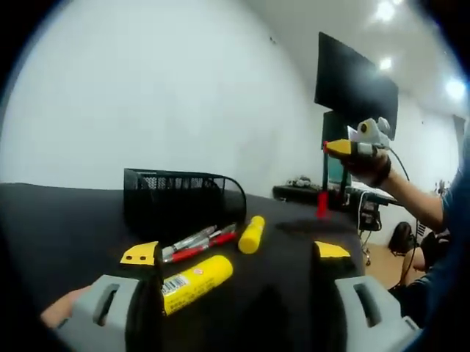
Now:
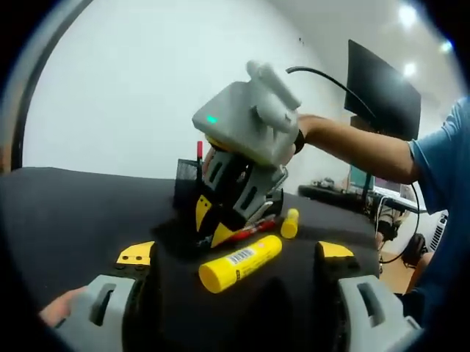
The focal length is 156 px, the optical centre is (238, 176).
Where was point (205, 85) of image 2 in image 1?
[167, 88]
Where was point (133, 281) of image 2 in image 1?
on the gripper
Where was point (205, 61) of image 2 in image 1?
[169, 64]
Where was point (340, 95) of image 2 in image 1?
[312, 94]
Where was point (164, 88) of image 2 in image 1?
[125, 93]
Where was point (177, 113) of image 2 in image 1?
[138, 119]
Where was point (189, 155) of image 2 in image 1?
[153, 162]
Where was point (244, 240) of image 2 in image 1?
[195, 258]
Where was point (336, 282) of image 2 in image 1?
on the gripper
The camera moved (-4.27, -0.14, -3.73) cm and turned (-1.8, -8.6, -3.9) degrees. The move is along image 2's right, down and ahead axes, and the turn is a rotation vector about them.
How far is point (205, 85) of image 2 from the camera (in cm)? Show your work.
Match in image 1: (167, 88)
Lens distortion: too large to triangulate
Depth: about 59.6 cm
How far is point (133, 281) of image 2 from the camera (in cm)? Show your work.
Match in image 1: it moves with the camera, so can't triangulate
Depth: about 5.0 cm
